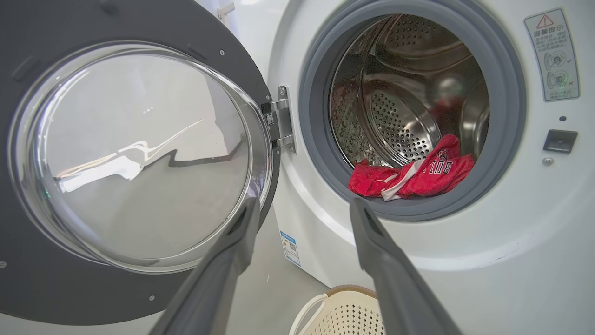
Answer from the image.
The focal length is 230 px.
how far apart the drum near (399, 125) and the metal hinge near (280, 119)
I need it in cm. The 3D distance between the drum near (399, 125) and the metal hinge near (280, 119) comes to 41.4 centimetres.
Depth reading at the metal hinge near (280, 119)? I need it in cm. Seen from the camera, the metal hinge near (280, 119) lies at a depth of 48.1 centimetres.
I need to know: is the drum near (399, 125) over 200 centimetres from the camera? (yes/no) No.
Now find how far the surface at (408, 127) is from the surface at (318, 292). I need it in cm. Measured in 3D, the distance from the surface at (318, 292) to the surface at (408, 127) is 55.1 centimetres.
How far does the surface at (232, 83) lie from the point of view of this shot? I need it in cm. The surface at (232, 83) is at a depth of 39.0 centimetres.
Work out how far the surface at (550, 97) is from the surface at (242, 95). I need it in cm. Going straight from the surface at (550, 97) to the surface at (242, 95) covers 40.4 centimetres.
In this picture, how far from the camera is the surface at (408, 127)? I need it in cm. Along the camera's viewing axis, the surface at (408, 127) is 67.7 centimetres out.
